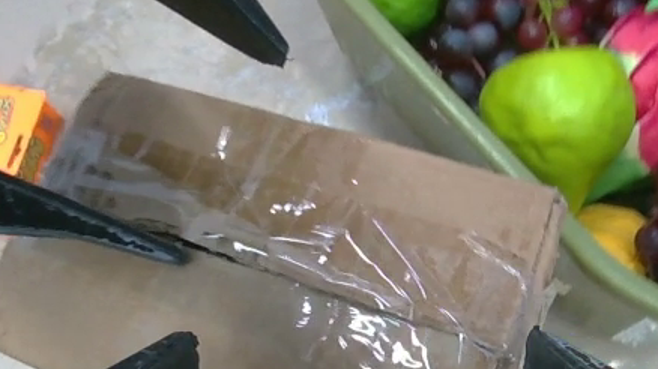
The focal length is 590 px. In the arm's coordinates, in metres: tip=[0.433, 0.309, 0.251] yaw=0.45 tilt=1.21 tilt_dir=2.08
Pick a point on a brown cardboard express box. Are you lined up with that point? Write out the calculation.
Brown cardboard express box: pixel (361, 302)
Where the gripper would land if lowered vertically: (369, 354)
Error right in the image ~ -0.003 m
Error up in the image ~ 0.015 m
Image right, in the arm's axes = (cos(yaw), sin(yaw)) = (cos(0.45), sin(0.45)) = (0.900, 0.435)
Image up, in the arm's axes = (-sin(yaw), cos(yaw)) = (-0.435, 0.900)
Move = error right * image right + error up * image up = -0.003 * (0.900, 0.435) + 0.015 * (-0.435, 0.900) = (-0.009, 0.012) m
Goal = tip + move = (0.433, 0.309) + (-0.009, 0.012) = (0.424, 0.321) m
Length of the move = sqrt((-0.009)**2 + 0.012**2) = 0.015 m
Lined up (within 0.02 m)? 0.015 < 0.02, so yes
